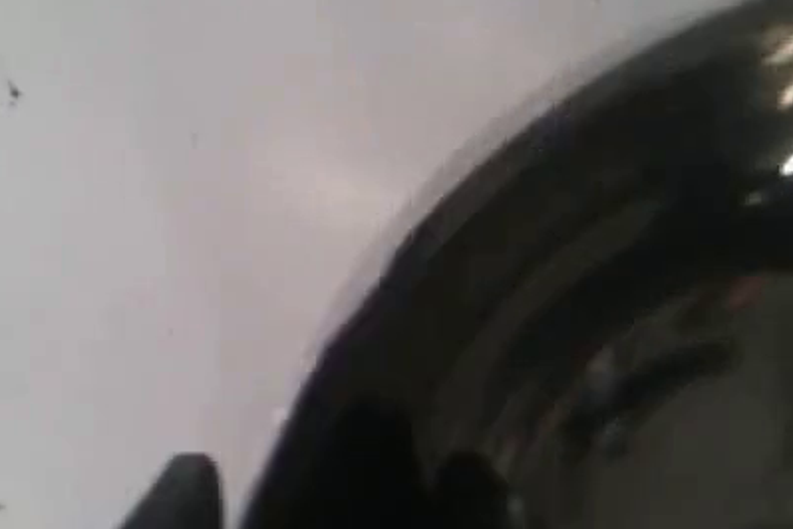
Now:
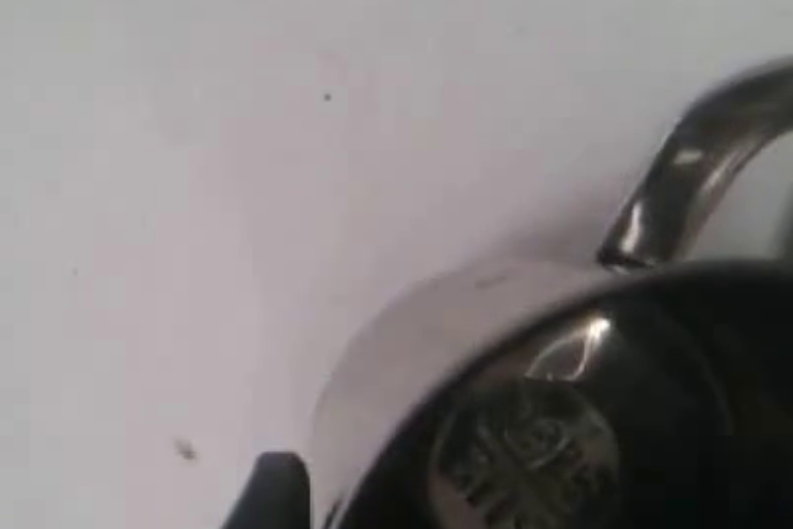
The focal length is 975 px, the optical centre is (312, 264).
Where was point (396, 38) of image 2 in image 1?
out of view
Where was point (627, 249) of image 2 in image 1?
out of view
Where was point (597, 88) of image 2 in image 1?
out of view
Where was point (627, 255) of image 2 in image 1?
out of view
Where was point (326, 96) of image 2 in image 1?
out of view
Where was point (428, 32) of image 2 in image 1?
out of view
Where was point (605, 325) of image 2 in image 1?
out of view
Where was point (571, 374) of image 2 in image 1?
out of view
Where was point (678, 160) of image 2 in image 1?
out of view
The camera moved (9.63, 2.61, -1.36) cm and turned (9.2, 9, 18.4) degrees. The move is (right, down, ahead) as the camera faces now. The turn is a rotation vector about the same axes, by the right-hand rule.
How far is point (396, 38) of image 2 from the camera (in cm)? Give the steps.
In image 1: out of view, so can't triangulate
Depth ≈ 18.9 cm
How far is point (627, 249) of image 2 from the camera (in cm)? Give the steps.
In image 1: out of view, so can't triangulate
Depth ≈ 19.6 cm
